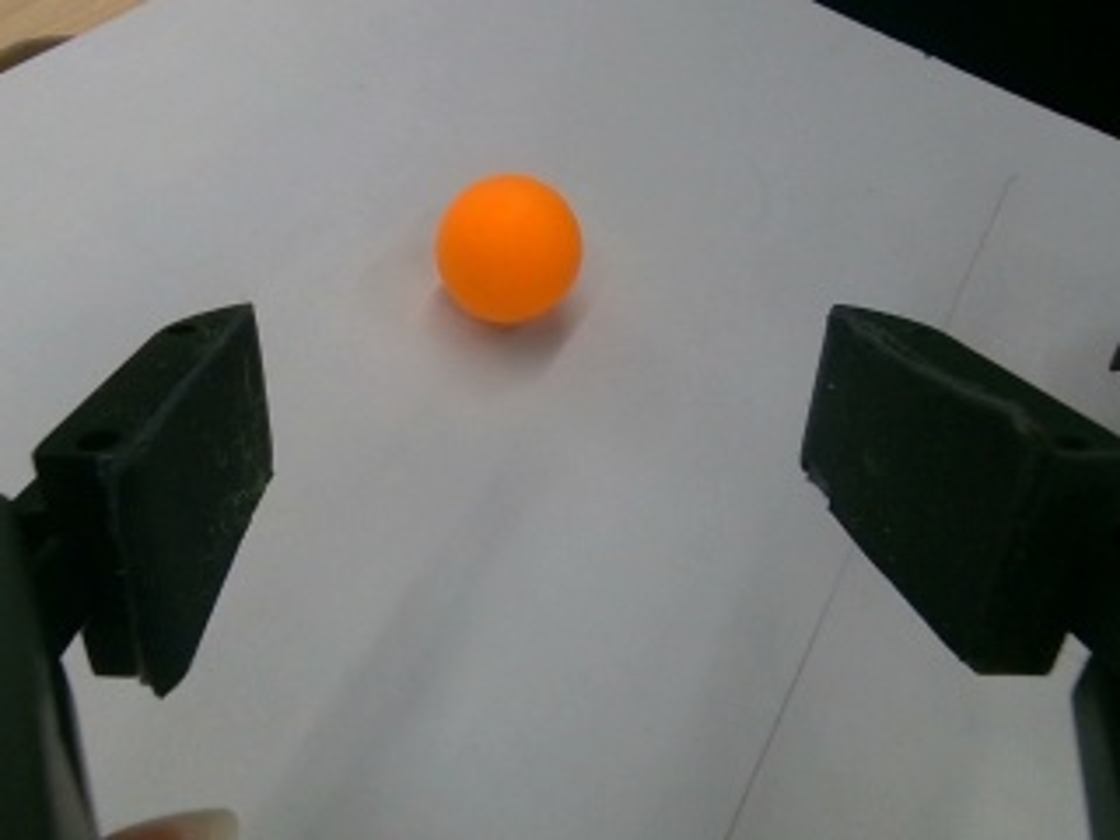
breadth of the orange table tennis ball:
0.037 m
